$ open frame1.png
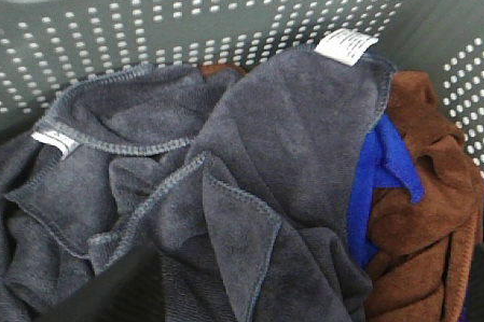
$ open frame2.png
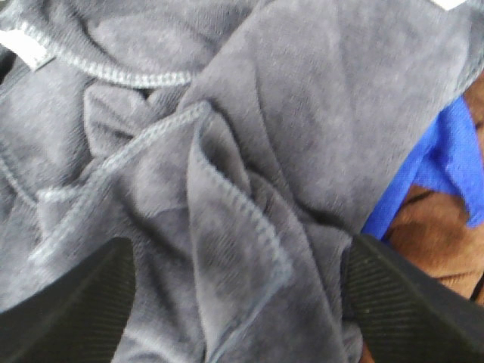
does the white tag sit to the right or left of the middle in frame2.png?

Left

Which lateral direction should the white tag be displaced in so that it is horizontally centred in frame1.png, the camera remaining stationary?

Left

